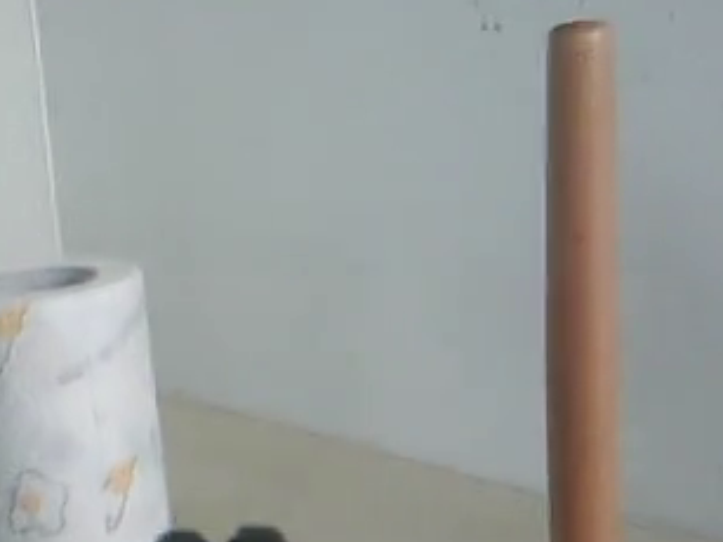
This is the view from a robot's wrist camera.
1. Out of pixel column 227, row 371 and pixel column 333, row 81, which one is the farther away?
Pixel column 227, row 371
2. Out of pixel column 328, row 463 and pixel column 45, row 38, which one is the farther away?
Pixel column 45, row 38
3. Out of pixel column 333, row 291 and pixel column 31, row 510, which one is the farther away?
Pixel column 333, row 291
4. Pixel column 328, row 463 from pixel column 333, row 81, distance?
29.6cm
